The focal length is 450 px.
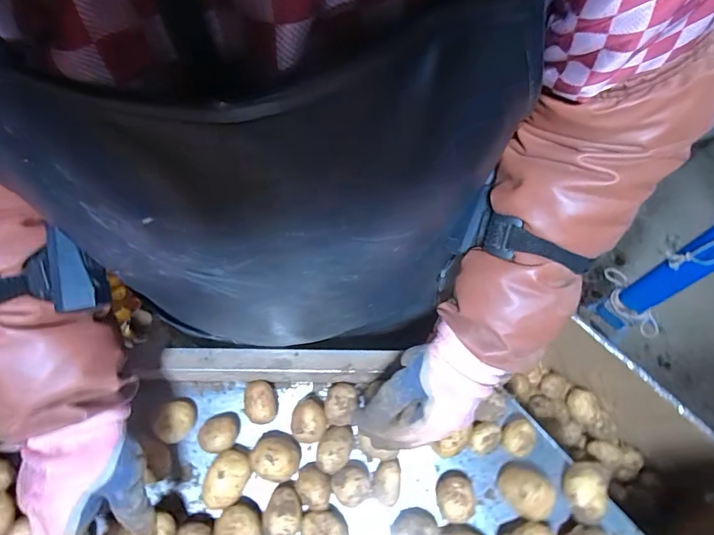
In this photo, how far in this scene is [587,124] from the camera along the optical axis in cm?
29.4

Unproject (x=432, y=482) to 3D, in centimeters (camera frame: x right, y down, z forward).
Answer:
(8.3, 23.6, 48.8)

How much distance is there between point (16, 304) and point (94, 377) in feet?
0.25

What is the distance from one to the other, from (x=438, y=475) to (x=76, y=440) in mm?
354

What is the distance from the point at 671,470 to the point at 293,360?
634mm

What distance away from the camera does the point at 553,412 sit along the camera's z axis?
72.0cm

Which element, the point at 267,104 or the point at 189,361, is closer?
the point at 267,104

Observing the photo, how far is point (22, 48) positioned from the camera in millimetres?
151

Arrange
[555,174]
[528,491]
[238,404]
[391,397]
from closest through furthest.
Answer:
1. [555,174]
2. [391,397]
3. [528,491]
4. [238,404]

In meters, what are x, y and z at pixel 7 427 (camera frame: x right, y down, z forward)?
(-0.254, 0.117, 0.324)

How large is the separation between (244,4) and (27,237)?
0.959 feet

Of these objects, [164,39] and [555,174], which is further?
[555,174]

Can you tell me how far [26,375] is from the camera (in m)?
0.33

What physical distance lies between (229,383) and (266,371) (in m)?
0.07

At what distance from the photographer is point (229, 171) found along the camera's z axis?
0.581ft

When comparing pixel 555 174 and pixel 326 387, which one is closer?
pixel 555 174

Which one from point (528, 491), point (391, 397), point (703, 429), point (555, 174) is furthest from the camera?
point (703, 429)

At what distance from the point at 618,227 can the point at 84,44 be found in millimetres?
353

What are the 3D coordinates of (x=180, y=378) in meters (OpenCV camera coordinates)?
(-0.200, 0.126, 0.505)

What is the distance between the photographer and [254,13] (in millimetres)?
133

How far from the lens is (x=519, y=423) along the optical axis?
487 mm

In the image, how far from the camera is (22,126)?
0.575 ft

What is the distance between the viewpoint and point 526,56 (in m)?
0.18
